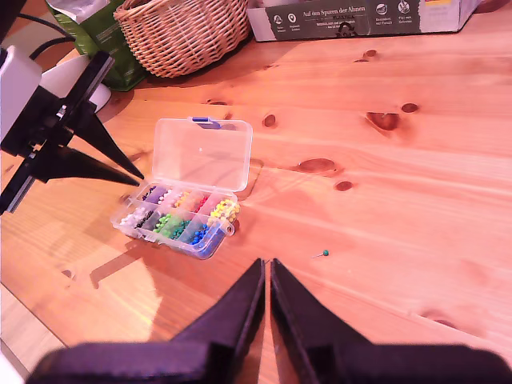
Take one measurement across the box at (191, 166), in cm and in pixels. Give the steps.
Physical span ≈ 12.8 cm
Edge pixels: (166, 245), (207, 118)
Span in pixels = sqrt((207 - 166)^2 + (245 - 118)^2) = 133 px
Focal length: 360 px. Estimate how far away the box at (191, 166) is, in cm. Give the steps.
Depth = focal length * physical span / span in pixels = 360 * 12.8 / 133 = 34.6 cm
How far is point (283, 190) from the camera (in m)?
0.327
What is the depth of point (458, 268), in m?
0.222
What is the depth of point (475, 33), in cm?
38.9
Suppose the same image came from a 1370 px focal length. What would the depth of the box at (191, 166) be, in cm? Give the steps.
Depth = focal length * physical span / span in pixels = 1370 * 12.8 / 133 = 131.8 cm
